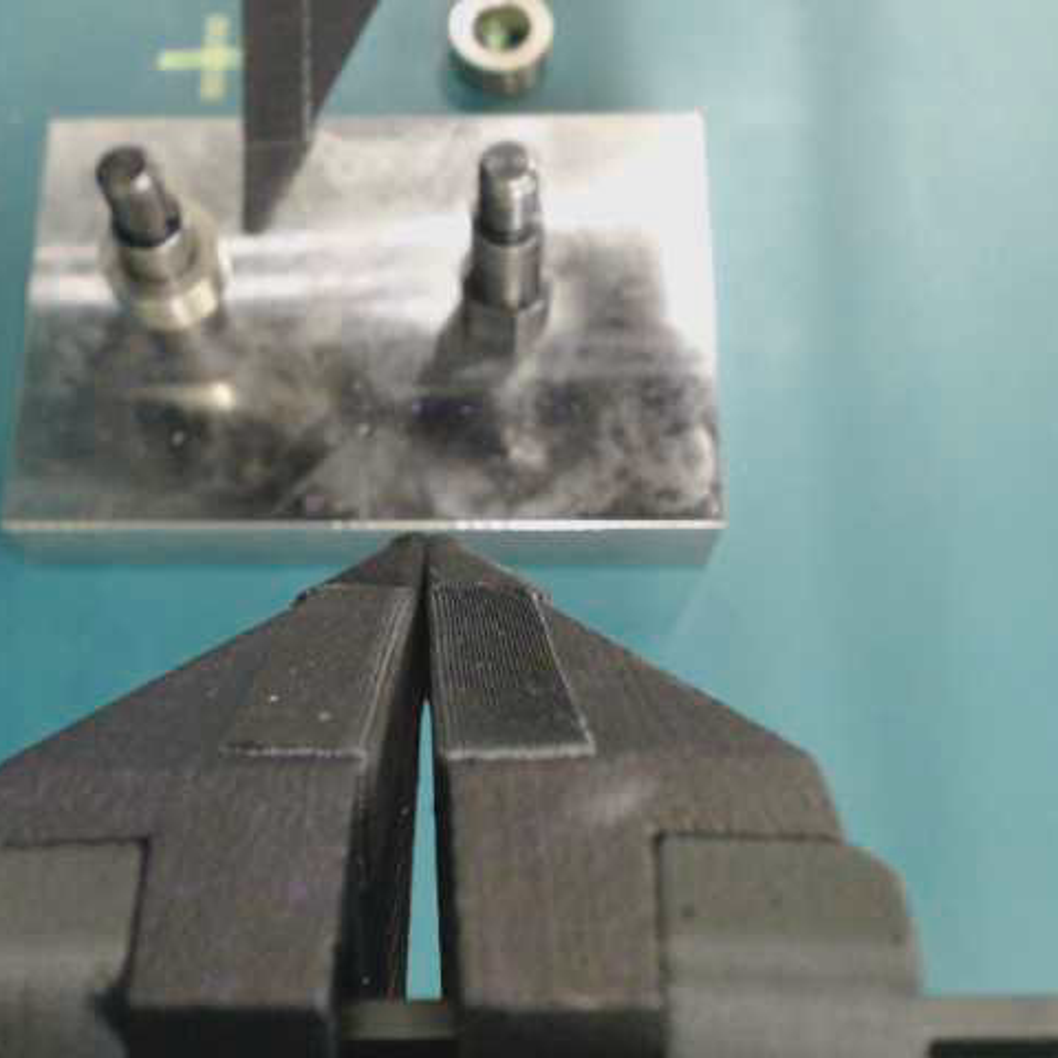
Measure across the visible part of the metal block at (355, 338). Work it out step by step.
Real span ~ 14.6 cm
Endpoints: (27, 338), (715, 338)
Apparent span = 715 - 27 = 688 px
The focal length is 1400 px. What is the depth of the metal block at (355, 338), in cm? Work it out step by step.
Depth = focal length * real span / apparent span = 1400 * 14.6 / 688 = 29.7 cm
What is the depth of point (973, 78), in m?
0.34
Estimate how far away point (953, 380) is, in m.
0.32
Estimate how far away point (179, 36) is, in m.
0.35
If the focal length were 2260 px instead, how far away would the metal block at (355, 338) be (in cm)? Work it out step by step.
Depth = focal length * real span / apparent span = 2260 * 14.6 / 688 = 48.0 cm
